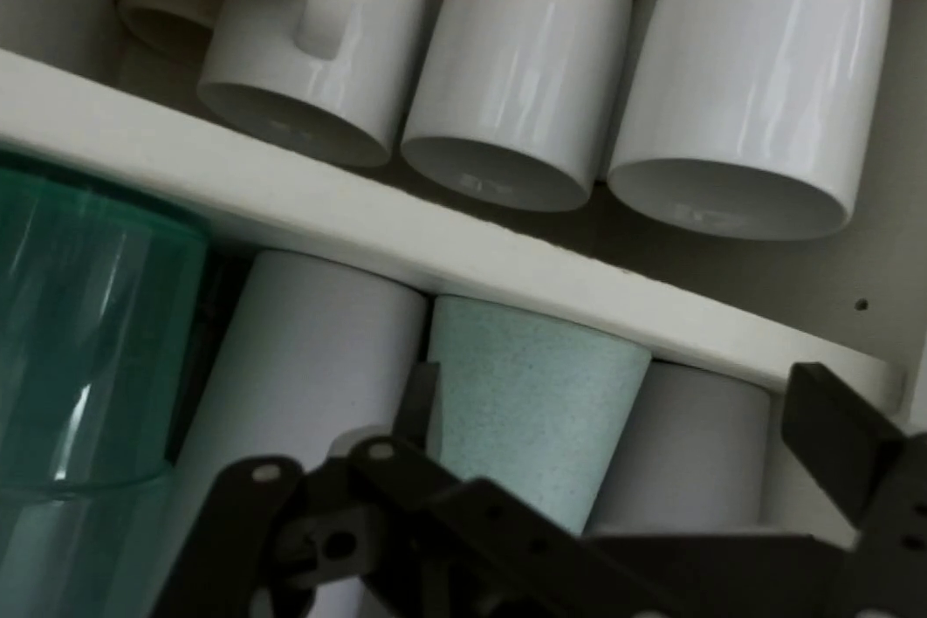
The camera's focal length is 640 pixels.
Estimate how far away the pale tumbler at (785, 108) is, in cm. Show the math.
Actual size: about 9.2 cm
Edge pixels: (632, 81), (870, 124)
Apparent size = sqrt((870 - 632)^2 + (124 - 81)^2) = 242 px
Distance from the camera = focal length * actual size / apparent size = 640 * 9.2 / 242 = 24.3 cm
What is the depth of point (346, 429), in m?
0.226
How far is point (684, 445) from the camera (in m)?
0.260
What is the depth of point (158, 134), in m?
0.149
